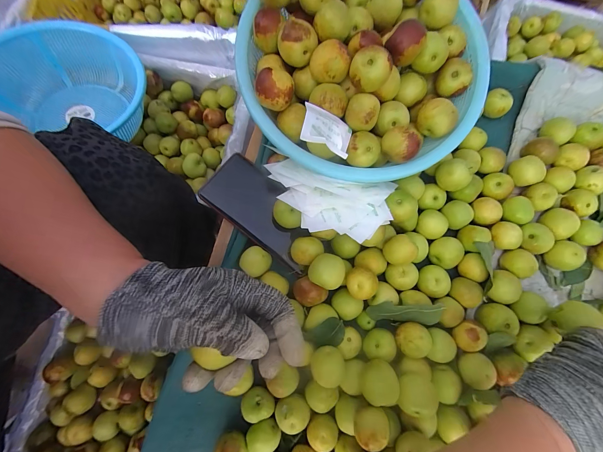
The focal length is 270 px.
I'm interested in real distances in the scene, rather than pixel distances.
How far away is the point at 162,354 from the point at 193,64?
532mm

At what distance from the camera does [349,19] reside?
0.271 m

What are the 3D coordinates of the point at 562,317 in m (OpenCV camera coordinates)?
(0.262, 0.092, 0.272)

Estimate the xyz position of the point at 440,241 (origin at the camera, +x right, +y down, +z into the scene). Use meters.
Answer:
(0.167, 0.018, 0.323)

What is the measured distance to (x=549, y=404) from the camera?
0.187 m

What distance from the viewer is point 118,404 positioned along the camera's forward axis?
1.369 feet

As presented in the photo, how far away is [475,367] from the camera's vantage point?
0.288 m

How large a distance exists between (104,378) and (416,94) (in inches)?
23.35

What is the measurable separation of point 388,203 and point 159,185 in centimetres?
24.8

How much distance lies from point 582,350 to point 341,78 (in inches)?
11.93

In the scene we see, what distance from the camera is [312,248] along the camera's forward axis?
0.297m

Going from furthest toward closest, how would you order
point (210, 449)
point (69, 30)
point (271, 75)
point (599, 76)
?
point (69, 30) > point (599, 76) > point (210, 449) > point (271, 75)

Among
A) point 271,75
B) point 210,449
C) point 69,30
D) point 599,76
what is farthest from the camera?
point 69,30

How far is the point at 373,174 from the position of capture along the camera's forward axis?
0.910 feet

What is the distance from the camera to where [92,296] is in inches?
6.49

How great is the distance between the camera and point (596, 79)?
14.00 inches

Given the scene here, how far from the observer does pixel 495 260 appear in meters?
0.332

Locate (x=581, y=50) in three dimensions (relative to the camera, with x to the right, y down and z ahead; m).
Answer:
(0.568, -0.356, 0.549)

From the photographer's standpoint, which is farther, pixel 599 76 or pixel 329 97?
pixel 599 76

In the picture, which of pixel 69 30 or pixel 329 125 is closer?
pixel 329 125

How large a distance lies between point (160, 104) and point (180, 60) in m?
0.096

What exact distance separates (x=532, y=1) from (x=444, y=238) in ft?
2.037

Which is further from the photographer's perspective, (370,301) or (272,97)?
(370,301)
